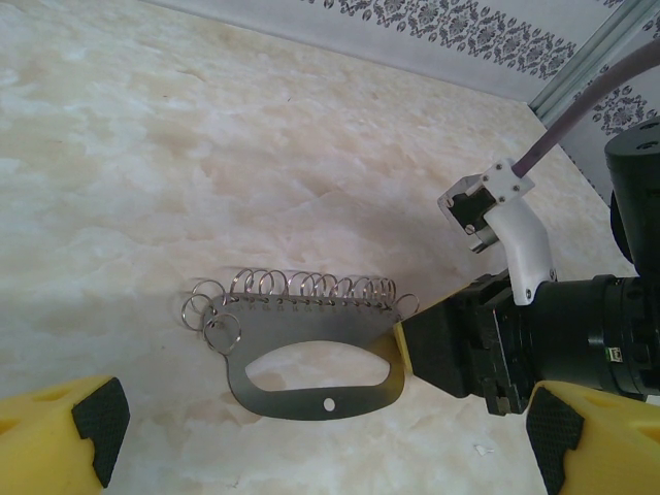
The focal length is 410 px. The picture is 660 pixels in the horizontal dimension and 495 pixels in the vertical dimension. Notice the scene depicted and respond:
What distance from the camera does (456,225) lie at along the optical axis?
0.764 feet

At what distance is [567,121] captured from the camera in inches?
6.98

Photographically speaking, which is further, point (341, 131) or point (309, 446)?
point (341, 131)

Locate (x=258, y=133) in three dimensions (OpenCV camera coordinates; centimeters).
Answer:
(-6.0, -10.9, 37.6)

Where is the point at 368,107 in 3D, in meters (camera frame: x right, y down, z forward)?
(0.055, -0.172, 0.486)

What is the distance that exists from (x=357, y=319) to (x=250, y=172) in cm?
15.1

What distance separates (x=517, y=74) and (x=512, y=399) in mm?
682

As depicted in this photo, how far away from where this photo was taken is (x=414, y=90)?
567 mm

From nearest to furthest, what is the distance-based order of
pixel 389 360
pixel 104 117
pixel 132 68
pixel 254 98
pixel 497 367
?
pixel 497 367 < pixel 389 360 < pixel 104 117 < pixel 132 68 < pixel 254 98

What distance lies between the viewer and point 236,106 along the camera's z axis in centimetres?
38.6

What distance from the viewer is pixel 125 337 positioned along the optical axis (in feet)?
0.745

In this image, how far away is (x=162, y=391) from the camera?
0.716 feet

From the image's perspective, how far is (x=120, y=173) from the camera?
289mm

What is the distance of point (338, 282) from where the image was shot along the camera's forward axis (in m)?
0.312

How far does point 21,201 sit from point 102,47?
0.616 feet

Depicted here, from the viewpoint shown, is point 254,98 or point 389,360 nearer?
point 389,360

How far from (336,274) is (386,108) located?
0.280m
